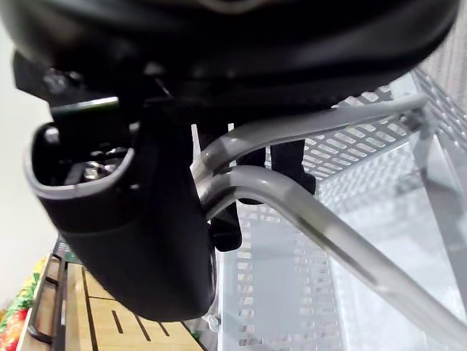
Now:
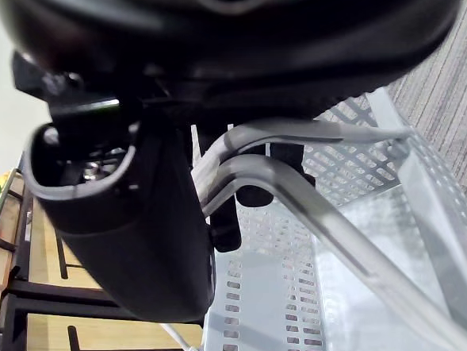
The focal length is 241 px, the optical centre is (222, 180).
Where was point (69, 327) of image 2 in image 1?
out of view
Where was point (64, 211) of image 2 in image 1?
on the gripper
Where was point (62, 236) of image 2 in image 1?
on the gripper
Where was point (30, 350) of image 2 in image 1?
out of view
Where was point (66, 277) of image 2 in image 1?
out of view
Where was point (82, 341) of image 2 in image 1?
out of view
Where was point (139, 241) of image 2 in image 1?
on the gripper
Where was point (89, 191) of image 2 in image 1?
on the gripper
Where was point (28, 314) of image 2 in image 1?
out of view
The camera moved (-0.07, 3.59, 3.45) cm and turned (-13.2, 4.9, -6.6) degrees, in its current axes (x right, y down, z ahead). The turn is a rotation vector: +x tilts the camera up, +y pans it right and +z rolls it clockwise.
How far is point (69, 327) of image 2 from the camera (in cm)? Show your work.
Match in image 1: out of view, so can't triangulate
Depth by eye ≈ 49.0 cm
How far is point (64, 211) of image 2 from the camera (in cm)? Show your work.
Match in image 1: it moves with the camera, so can't triangulate
Depth by eye ≈ 4.9 cm
